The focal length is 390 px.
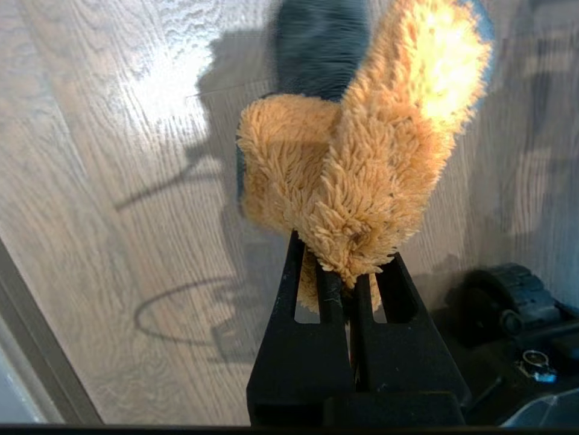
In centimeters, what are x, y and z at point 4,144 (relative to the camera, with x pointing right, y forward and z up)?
(-31.7, 45.1, 8.2)

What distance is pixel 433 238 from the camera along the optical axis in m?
0.585

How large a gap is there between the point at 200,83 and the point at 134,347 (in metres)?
0.377

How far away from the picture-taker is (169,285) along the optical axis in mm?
545

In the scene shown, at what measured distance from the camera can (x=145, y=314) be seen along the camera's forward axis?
55.6 cm

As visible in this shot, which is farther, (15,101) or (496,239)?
(496,239)

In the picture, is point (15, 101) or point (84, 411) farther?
point (84, 411)

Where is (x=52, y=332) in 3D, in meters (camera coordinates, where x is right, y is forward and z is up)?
(-0.320, 0.540, -0.155)

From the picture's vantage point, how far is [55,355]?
537 millimetres

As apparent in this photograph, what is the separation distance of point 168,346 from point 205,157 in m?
0.285

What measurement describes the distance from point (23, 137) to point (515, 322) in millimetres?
609

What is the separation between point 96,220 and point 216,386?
313 millimetres

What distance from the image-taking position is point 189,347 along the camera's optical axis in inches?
23.04

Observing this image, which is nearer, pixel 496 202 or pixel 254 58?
pixel 254 58

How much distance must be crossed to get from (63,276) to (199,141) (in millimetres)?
250

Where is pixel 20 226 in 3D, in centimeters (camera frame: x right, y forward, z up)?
(-32.4, 48.5, -1.1)

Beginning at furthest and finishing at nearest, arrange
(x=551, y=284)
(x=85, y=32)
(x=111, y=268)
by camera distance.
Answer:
(x=551, y=284), (x=111, y=268), (x=85, y=32)

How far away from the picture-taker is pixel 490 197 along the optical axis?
0.575m

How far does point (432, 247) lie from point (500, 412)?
0.268 metres

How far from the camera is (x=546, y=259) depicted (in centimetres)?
63.1

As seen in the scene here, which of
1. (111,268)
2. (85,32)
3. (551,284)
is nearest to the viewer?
(85,32)

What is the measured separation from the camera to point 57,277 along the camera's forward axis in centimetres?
51.6

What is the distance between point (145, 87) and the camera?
455 mm
